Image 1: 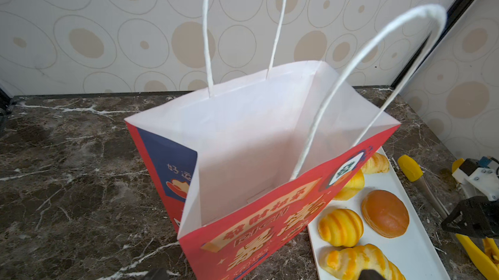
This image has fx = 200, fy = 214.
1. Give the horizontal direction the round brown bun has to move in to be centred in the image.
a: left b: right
a
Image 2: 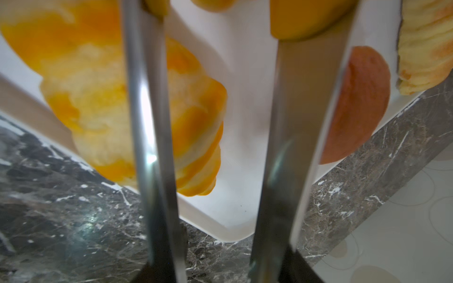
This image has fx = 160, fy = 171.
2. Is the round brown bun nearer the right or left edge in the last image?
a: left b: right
b
